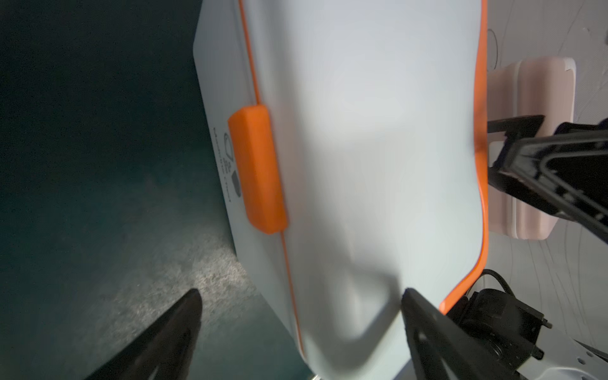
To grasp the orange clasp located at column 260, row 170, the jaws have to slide left.
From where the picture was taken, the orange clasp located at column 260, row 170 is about 3.1 in away.
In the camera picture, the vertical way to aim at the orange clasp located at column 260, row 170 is up.
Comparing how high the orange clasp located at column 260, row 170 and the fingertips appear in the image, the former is higher.
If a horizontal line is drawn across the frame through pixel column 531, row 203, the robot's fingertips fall below it.
